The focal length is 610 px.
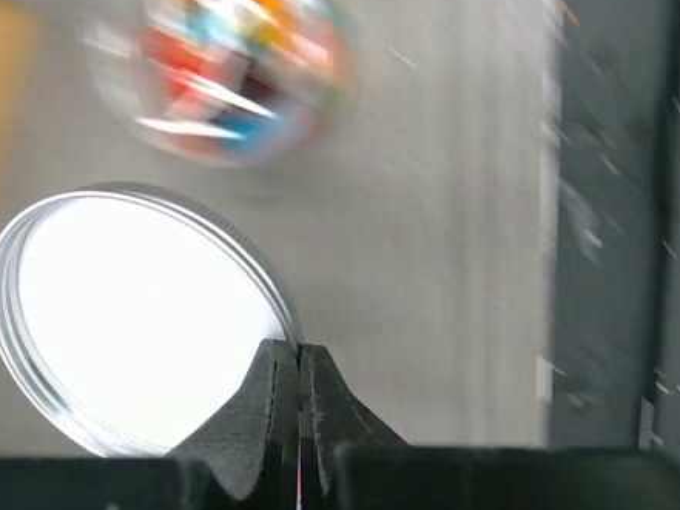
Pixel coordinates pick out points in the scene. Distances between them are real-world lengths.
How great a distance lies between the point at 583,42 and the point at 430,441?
0.18 meters

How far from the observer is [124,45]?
0.29 m

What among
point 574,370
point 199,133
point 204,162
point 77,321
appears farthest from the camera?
point 204,162

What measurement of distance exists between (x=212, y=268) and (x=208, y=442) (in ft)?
0.24

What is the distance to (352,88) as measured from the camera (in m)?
0.26

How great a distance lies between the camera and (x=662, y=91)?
23.4 cm

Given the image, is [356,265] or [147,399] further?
[356,265]

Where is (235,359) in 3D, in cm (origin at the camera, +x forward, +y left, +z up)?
(15.8, 2.8, -2.8)

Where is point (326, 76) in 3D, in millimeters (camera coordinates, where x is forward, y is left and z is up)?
(233, 5, 68)

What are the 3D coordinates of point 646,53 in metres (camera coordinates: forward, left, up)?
(0.236, -0.116, 0.076)

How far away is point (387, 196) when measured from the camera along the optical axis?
0.875 feet

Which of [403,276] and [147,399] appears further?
[403,276]

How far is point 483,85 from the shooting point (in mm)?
245

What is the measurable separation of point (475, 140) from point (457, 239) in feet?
0.14

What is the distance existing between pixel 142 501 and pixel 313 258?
253mm

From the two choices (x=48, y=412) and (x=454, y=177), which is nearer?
(x=48, y=412)

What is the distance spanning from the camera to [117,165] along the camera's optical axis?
1.010 feet

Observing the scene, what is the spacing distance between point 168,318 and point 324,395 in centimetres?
7.3

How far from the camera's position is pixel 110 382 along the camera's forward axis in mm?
168

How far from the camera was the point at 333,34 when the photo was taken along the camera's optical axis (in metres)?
0.26

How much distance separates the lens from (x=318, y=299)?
0.29 metres

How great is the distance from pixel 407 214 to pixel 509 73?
0.228 feet

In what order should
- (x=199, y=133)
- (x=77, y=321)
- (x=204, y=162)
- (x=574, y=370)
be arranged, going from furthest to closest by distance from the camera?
(x=204, y=162)
(x=574, y=370)
(x=199, y=133)
(x=77, y=321)
